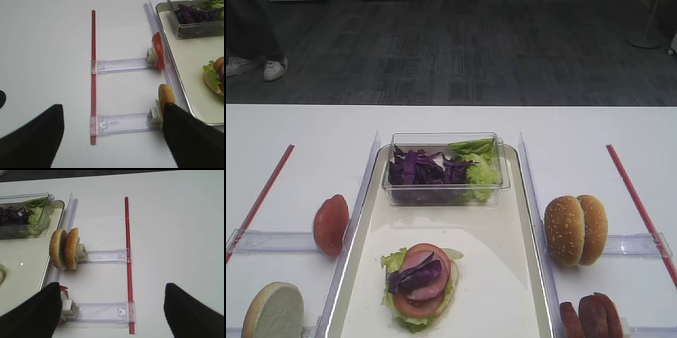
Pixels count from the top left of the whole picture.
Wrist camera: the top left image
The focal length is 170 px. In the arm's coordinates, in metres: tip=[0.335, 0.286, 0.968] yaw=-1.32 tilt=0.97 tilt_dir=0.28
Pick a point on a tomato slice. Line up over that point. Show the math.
Tomato slice: pixel (158, 50)
Where the gripper would land: (116, 161)
Gap right in the picture ~ 0.092 m
Gap up in the picture ~ 0.197 m
Picture right, in the arm's axes = (cos(yaw), sin(yaw)) = (cos(-1.32), sin(-1.32)) = (0.248, -0.969)
Picture up, in the arm's axes = (-sin(yaw), cos(yaw)) = (0.969, 0.248)
Move = gap right * picture right + gap up * picture up = 0.092 * (0.248, -0.969) + 0.197 * (0.969, 0.248) = (0.214, -0.040) m
Target = tip + move = (0.335, 0.286) + (0.214, -0.040) = (0.549, 0.246) m
Distance to move = sqrt(0.214**2 + (-0.040)**2) = 0.218 m
Lined up already (within 0.02 m)? 0.218 >= 0.02, so no
